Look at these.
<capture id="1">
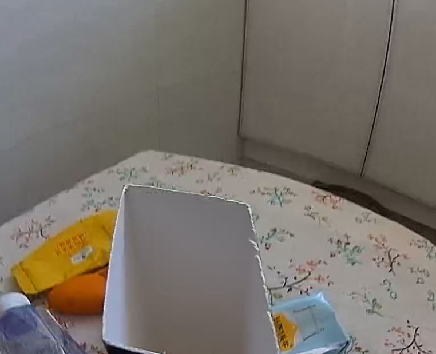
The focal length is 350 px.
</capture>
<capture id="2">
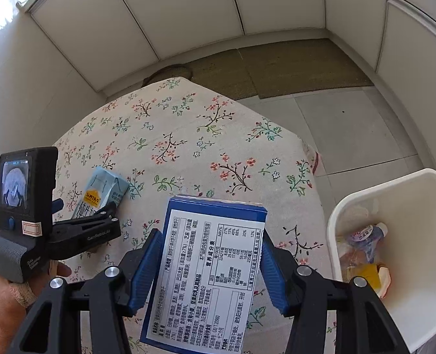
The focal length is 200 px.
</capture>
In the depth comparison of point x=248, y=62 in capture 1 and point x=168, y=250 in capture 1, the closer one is point x=168, y=250 in capture 1.
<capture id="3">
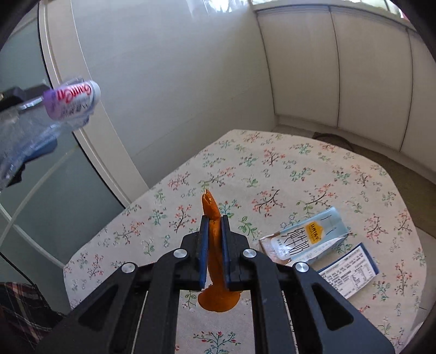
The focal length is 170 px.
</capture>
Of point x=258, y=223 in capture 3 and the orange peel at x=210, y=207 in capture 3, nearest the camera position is the orange peel at x=210, y=207 in capture 3.
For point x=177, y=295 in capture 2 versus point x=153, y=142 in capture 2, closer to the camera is point x=177, y=295 in capture 2.
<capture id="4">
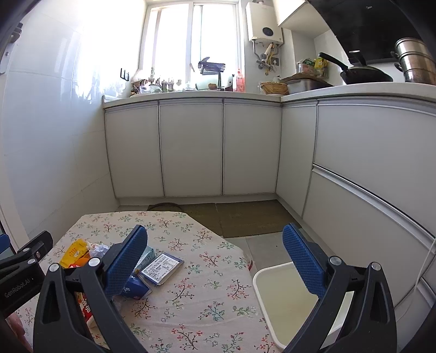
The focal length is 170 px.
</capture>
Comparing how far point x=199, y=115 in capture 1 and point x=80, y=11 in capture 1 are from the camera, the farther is point x=199, y=115 in capture 1.
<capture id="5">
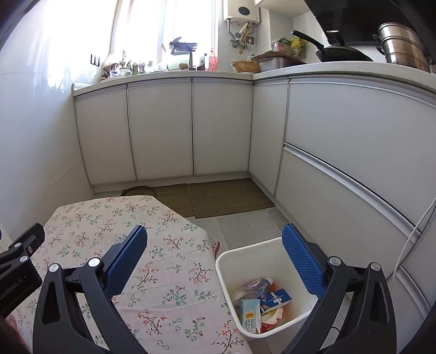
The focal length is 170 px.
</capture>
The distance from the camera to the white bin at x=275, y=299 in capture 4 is 376 mm.
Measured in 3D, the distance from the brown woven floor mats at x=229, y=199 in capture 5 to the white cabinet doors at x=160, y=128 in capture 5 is 606 mm.
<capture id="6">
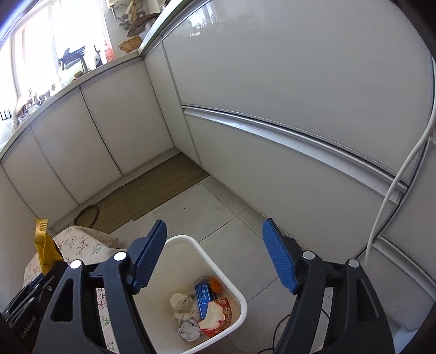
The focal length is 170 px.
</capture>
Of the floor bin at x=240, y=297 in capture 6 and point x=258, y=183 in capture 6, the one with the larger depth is point x=258, y=183 in capture 6.
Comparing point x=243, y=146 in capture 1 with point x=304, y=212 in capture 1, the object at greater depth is point x=243, y=146 in capture 1.
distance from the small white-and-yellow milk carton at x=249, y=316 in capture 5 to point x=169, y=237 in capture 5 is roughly 303 mm
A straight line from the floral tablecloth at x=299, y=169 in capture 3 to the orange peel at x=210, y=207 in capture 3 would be 242 mm long.
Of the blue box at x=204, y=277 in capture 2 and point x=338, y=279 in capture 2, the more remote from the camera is point x=338, y=279 in capture 2.
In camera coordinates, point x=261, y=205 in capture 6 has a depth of 501 mm.
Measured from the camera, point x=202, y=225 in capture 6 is 659 mm away.
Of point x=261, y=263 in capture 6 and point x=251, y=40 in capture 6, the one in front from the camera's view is point x=251, y=40 in capture 6.
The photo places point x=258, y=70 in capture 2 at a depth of 688 mm.
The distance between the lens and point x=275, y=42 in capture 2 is 745 mm.
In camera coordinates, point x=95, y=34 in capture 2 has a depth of 567 mm.
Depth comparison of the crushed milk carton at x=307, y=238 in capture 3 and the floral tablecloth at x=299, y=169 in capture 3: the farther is the floral tablecloth.
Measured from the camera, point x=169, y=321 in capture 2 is 81 mm away.
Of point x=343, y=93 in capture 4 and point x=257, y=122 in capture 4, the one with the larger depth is point x=257, y=122 in capture 4.
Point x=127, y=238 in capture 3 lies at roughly 283 mm from the camera.
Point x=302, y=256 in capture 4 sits 77 mm from the camera.
